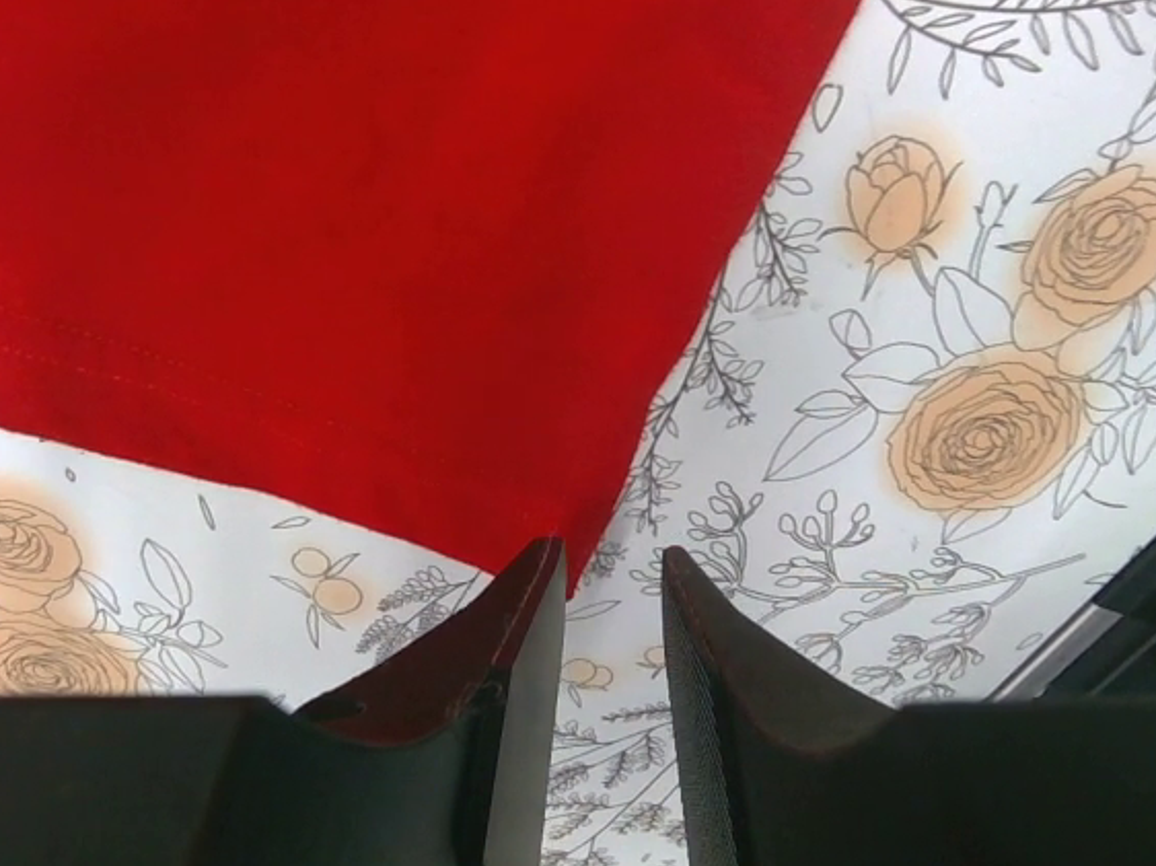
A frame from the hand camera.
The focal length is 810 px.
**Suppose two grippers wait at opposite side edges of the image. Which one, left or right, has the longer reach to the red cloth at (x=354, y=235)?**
right

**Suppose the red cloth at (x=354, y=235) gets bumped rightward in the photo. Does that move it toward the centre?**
yes

